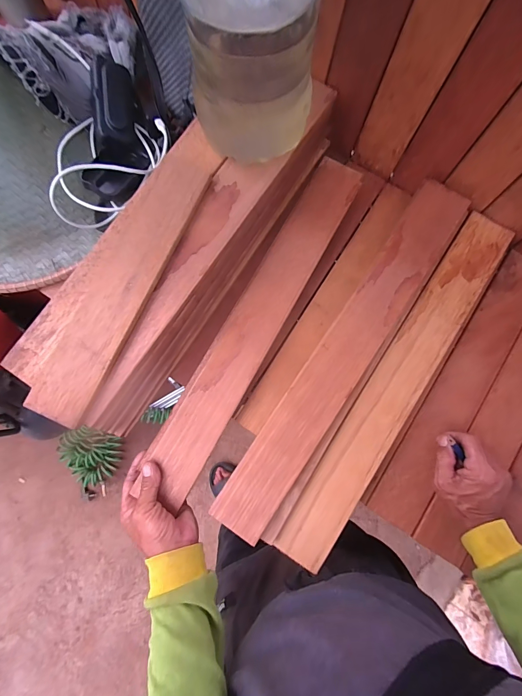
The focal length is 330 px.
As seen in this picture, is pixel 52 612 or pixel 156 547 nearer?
pixel 156 547

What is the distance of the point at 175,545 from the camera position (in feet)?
1.194

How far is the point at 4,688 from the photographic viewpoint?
1157 mm

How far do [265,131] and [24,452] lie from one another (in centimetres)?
145.5

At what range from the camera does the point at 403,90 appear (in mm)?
388

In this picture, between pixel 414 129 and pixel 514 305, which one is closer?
pixel 414 129

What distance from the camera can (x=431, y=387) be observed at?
1.445 feet

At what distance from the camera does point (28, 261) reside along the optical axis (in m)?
0.463

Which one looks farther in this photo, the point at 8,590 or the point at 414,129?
the point at 8,590

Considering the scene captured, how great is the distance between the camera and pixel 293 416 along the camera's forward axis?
394mm

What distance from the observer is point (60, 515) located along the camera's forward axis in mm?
1229

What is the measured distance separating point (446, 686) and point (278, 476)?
0.210m

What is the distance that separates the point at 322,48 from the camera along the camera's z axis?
0.399m

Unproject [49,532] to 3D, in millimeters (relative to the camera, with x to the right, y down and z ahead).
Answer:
(-791, 693, 1221)

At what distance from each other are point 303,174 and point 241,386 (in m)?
0.325

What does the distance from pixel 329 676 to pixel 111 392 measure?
0.310 meters

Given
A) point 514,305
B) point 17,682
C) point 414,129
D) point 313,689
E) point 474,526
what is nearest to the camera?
point 313,689

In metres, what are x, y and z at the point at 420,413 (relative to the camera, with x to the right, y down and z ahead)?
(0.214, 0.087, 0.437)

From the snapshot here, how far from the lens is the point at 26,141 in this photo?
0.409m

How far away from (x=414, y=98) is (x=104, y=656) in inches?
69.12

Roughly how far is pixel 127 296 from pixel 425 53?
415 millimetres

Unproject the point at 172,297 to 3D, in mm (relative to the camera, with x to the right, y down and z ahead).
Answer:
(-103, -59, 381)

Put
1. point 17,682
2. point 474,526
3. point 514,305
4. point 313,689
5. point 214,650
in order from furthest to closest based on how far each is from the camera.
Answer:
1. point 17,682
2. point 514,305
3. point 474,526
4. point 214,650
5. point 313,689
